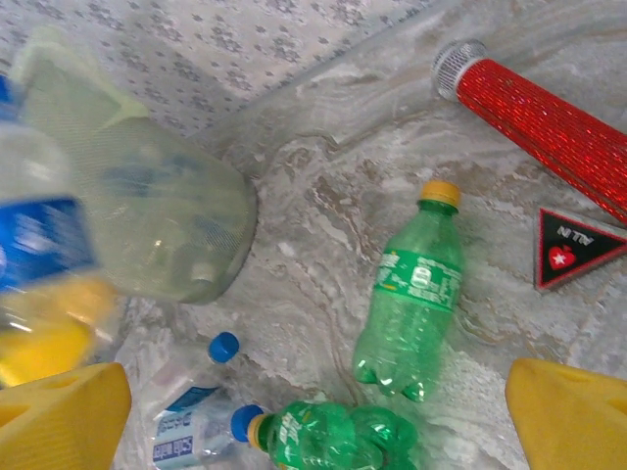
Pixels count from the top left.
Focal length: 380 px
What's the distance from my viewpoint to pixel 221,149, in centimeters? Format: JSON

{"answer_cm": 67}

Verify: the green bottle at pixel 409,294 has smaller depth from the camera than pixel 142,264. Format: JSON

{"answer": true}

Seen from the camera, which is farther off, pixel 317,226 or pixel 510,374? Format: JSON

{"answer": "pixel 317,226"}

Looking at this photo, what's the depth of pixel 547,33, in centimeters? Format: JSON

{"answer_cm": 31}

